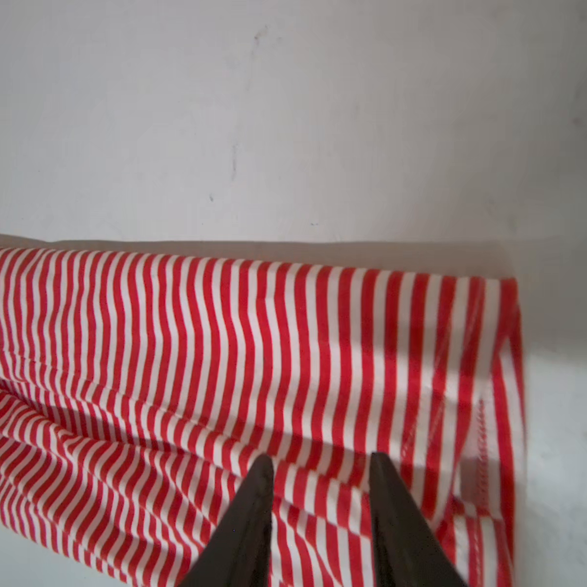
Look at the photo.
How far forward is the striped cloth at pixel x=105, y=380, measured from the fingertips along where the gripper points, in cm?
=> In the gripper's forward direction, the gap from the tips to the striped cloth at pixel x=105, y=380 measures 8.1 centimeters.
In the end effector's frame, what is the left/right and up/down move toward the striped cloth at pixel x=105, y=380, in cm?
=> The sideways and vertical offset from the gripper's axis to the striped cloth at pixel x=105, y=380 is 11.9 centimeters to the left and 4.0 centimeters down.
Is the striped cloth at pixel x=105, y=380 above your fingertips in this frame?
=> Yes.
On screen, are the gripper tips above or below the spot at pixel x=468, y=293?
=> In the image, the gripper tips are below the spot at pixel x=468, y=293.
